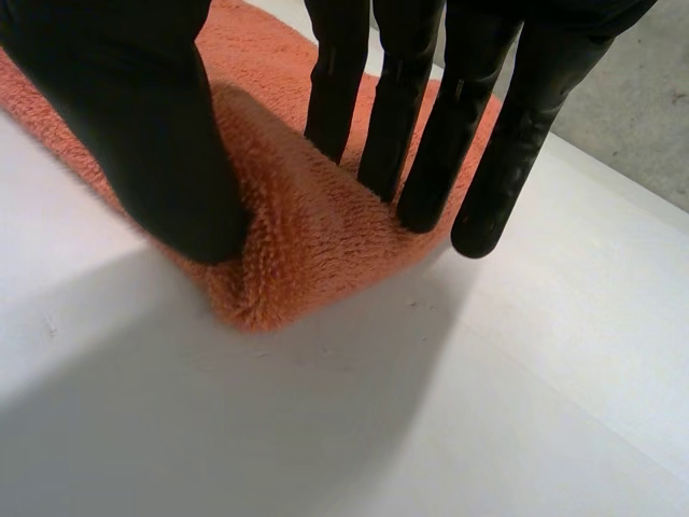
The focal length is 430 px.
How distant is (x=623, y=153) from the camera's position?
0.574 metres

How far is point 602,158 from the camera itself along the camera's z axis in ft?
1.928

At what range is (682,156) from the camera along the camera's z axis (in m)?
0.545

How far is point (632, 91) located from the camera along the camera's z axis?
0.543 metres

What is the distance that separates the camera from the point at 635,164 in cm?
57.2

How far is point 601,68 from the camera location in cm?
54.9

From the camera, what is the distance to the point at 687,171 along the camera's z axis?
54.9 cm

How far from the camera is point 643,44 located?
20.51 inches

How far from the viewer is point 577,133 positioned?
59.0 centimetres
